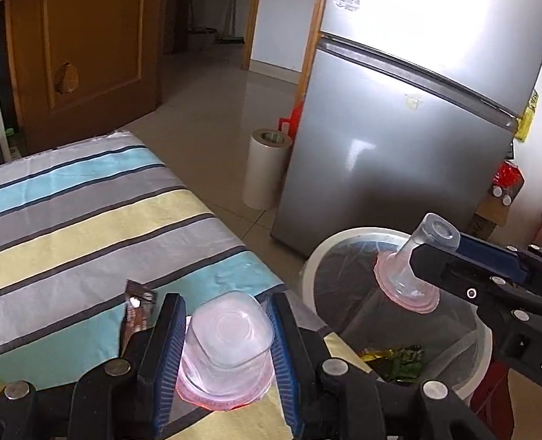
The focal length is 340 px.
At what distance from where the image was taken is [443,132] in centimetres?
63.6

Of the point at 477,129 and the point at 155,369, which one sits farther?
the point at 477,129

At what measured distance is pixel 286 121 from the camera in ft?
4.119

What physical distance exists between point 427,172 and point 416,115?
131 mm

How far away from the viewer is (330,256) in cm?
39.5

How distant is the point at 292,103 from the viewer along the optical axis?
210.0 cm

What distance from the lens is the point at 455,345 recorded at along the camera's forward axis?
1.187 ft

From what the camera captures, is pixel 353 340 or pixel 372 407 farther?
pixel 353 340

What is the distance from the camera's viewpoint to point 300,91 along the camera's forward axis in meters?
1.261

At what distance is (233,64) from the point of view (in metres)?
2.607

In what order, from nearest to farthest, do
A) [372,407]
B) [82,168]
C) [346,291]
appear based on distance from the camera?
[372,407]
[82,168]
[346,291]

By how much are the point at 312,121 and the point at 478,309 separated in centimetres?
69.1

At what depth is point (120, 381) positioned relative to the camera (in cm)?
6.7

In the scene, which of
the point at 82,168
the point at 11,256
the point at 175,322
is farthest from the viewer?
the point at 82,168

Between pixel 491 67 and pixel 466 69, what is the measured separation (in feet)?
0.184

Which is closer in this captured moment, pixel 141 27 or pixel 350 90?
pixel 350 90

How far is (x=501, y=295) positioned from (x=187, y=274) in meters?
0.219

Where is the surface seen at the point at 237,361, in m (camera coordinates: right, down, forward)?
(-0.011, 0.052, 0.116)

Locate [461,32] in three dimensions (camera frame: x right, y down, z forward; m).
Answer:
(0.388, -0.360, 0.512)

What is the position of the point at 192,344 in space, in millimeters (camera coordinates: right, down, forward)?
(-28, 47, 118)

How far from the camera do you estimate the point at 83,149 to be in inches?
14.33

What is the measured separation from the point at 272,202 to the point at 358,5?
71.2 centimetres

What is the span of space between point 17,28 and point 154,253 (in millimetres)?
1065
